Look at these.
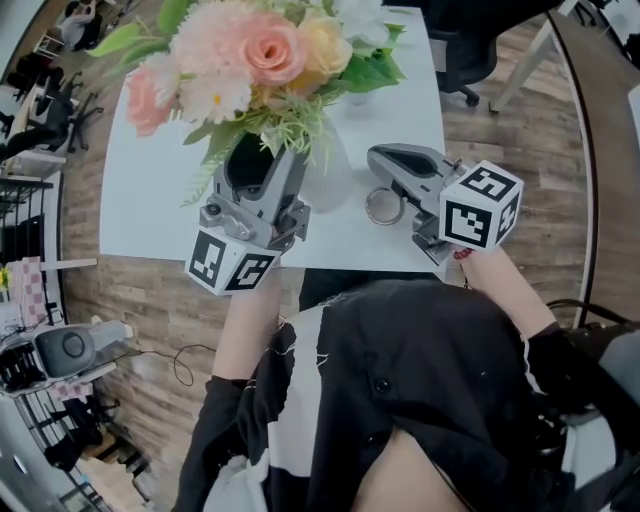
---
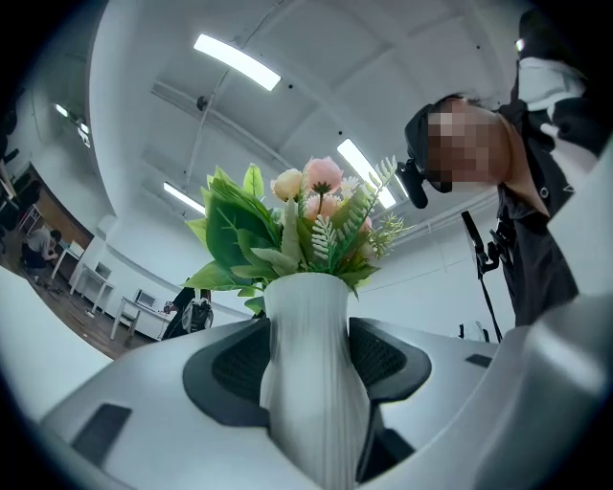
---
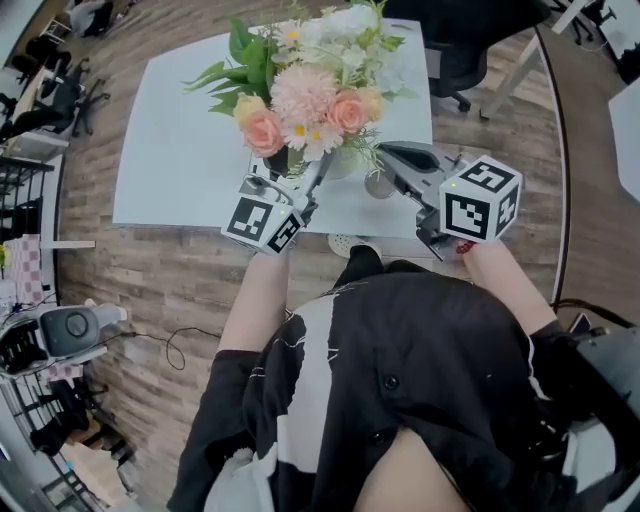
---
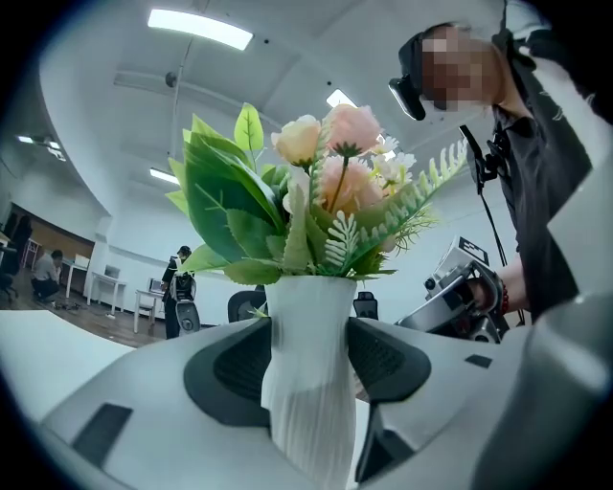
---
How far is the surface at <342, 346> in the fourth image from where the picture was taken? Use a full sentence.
Relative to the camera, the surface at <342, 346> in the fourth image sits at a depth of 0.3ft.
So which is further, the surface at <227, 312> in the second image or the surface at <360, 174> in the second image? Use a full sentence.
Between the surface at <227, 312> in the second image and the surface at <360, 174> in the second image, the more distant from the lens is the surface at <227, 312> in the second image.
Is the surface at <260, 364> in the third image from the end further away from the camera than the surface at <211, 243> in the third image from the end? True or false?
false
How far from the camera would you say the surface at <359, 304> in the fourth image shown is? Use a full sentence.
Seen from the camera, the surface at <359, 304> in the fourth image shown lies at a depth of 8.0ft.
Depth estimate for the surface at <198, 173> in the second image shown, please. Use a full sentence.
The scene depth at the surface at <198, 173> in the second image shown is 8.0ft.
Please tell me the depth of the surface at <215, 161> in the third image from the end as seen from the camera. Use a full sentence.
The surface at <215, 161> in the third image from the end sits 7.5ft from the camera.
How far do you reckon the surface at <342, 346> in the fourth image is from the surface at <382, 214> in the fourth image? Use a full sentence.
The estimated distance from the surface at <382, 214> in the fourth image to the surface at <342, 346> in the fourth image is 0.3ft.
